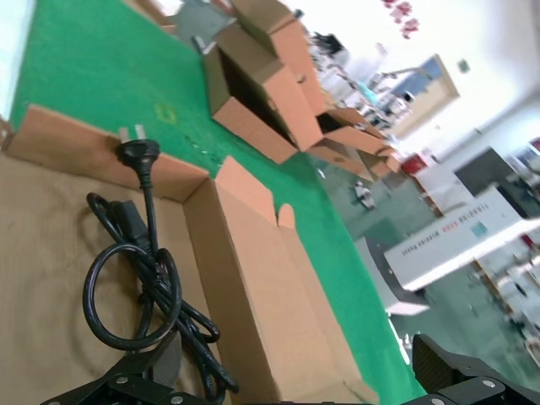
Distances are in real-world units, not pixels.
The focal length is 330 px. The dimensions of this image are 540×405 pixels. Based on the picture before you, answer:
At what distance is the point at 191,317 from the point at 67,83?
306 mm

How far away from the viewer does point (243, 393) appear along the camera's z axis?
0.897 feet

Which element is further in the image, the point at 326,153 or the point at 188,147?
the point at 326,153

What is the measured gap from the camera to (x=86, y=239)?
10.70 inches

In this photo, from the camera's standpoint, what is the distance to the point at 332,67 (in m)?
4.703

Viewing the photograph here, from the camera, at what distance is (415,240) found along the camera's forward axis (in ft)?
7.477

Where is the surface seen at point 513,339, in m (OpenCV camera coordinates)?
(3.645, 2.039, 4.930)

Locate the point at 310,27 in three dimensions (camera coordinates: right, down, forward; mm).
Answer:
(552, -2557, 4740)

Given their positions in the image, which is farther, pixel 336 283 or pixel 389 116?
pixel 389 116

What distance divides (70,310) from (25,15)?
38.5 cm

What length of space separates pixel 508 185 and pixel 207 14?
407.5cm

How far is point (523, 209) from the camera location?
196.4 cm

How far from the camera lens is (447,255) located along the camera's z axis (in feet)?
7.004

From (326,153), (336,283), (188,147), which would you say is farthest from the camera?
(326,153)

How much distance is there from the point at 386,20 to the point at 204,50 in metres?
2.991

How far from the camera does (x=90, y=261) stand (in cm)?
26.3

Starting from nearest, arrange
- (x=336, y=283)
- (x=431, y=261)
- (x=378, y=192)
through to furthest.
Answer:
(x=336, y=283) → (x=431, y=261) → (x=378, y=192)

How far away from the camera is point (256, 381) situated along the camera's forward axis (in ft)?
0.883

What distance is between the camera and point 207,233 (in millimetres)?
352

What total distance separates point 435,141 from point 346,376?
23.412ft

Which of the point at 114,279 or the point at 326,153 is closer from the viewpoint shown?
the point at 114,279

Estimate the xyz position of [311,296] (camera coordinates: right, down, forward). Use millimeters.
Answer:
(56, 129, 462)

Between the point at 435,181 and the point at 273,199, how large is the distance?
7.085 meters
